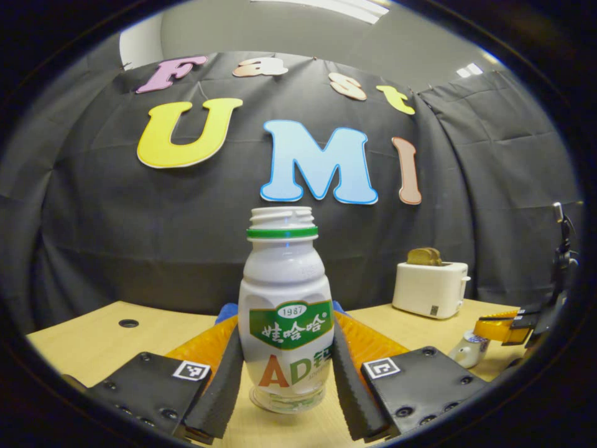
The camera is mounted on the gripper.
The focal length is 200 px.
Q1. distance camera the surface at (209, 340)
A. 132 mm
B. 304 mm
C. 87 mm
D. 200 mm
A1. C.

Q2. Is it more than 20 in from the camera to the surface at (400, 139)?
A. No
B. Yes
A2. B.

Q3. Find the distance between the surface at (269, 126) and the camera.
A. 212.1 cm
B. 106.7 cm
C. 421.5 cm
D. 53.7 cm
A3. D.

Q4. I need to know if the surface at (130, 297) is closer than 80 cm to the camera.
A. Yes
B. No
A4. A.

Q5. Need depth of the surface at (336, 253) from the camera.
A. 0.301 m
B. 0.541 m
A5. B.

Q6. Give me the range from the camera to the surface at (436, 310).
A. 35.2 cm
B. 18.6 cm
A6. A.

